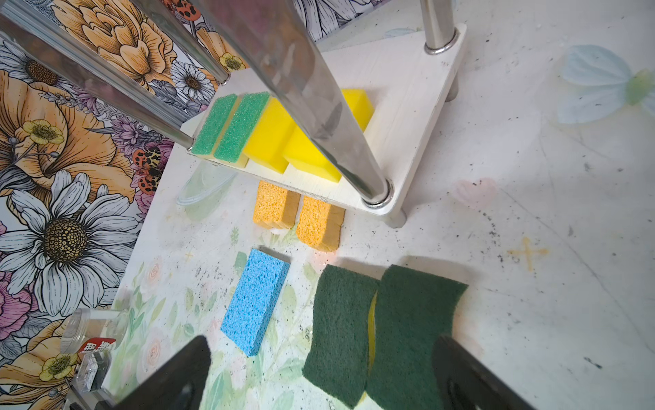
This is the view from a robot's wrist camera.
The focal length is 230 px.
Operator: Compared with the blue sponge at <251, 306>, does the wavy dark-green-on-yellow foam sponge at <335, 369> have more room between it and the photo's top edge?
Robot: Yes
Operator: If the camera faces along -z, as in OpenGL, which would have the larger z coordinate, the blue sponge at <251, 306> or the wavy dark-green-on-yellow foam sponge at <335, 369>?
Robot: The wavy dark-green-on-yellow foam sponge
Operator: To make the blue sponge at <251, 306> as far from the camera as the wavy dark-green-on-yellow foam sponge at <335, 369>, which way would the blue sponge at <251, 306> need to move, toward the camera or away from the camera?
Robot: Toward the camera
